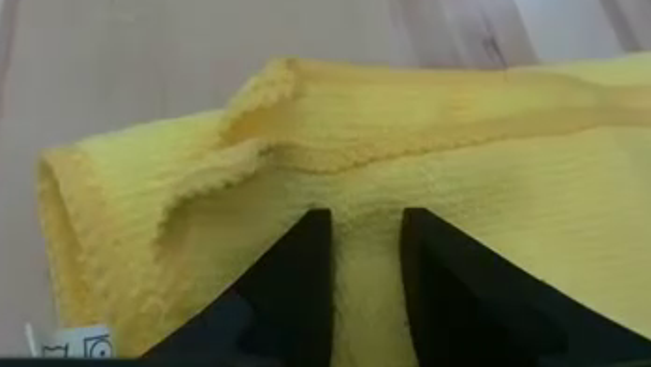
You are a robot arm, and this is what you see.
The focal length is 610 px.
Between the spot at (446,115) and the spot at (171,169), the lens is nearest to the spot at (171,169).
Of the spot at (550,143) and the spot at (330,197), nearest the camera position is the spot at (330,197).
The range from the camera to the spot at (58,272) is 97 mm.
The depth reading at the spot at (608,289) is 131 mm.
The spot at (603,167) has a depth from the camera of 141 mm.
